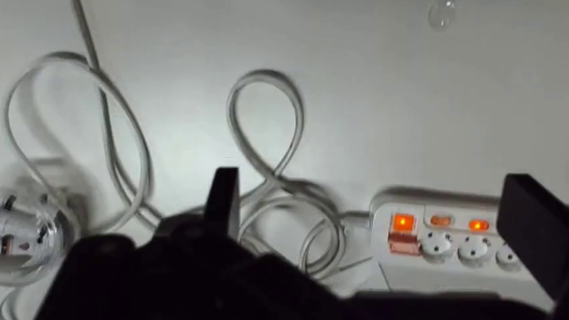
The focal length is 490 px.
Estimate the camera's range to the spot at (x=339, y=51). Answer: around 21.7 inches
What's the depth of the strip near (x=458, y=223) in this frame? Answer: around 21.7 inches
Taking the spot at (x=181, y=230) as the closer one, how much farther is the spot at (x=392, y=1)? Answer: around 16.5 inches
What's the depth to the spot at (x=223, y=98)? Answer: around 22.5 inches
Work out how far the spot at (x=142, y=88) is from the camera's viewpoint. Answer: around 22.7 inches
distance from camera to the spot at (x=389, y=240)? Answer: around 21.9 inches
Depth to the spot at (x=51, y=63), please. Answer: around 22.6 inches
